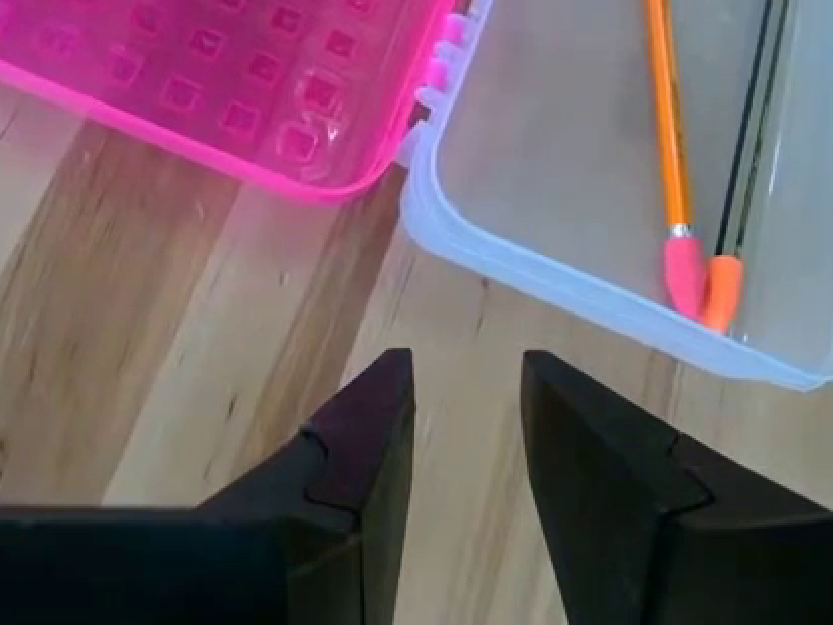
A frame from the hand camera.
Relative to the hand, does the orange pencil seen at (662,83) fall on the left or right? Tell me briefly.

right

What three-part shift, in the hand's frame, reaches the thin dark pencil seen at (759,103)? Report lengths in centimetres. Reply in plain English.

11.1 cm right, 3.3 cm up and 14.1 cm forward in the hand's frame.

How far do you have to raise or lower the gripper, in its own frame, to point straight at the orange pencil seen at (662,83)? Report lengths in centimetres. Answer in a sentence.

The up/down move of the end effector in its own frame that lines it up with the orange pencil seen at (662,83) is 4.0 cm up.

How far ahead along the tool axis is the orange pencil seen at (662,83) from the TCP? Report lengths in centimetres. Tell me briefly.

13.0 cm.

